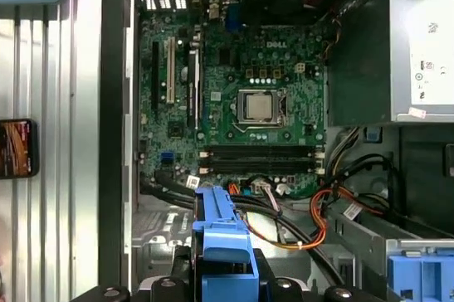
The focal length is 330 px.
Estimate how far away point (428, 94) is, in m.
0.293
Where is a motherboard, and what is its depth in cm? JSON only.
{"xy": [231, 91], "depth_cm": 43.3}
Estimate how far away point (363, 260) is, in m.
0.325
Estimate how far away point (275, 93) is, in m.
0.427
